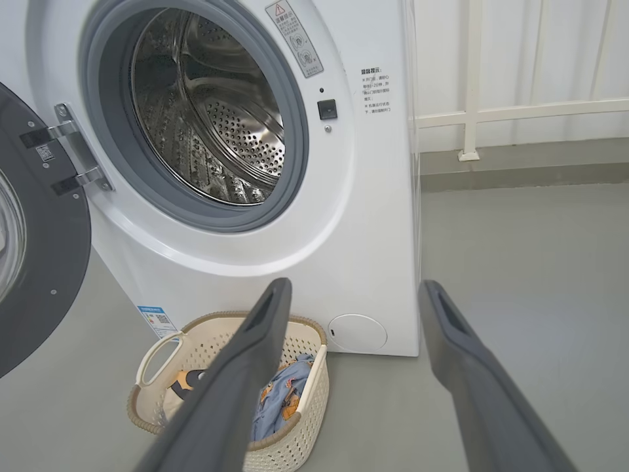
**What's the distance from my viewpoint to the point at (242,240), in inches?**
It's roughly 21.3 in from the lens.

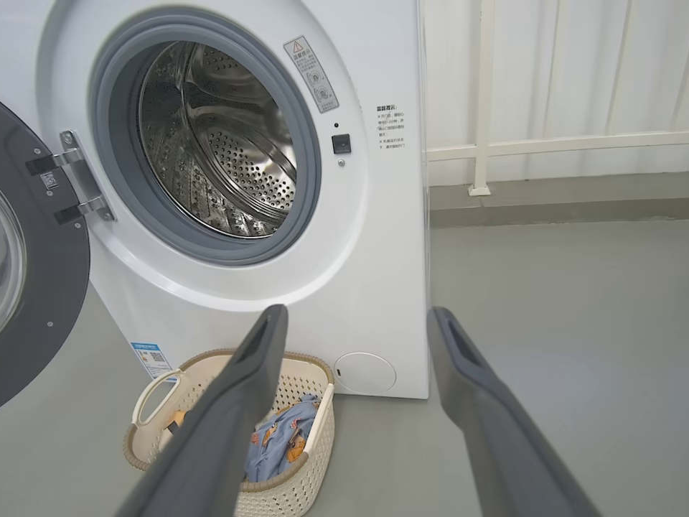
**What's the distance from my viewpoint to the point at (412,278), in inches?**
It's roughly 18.8 in from the lens.

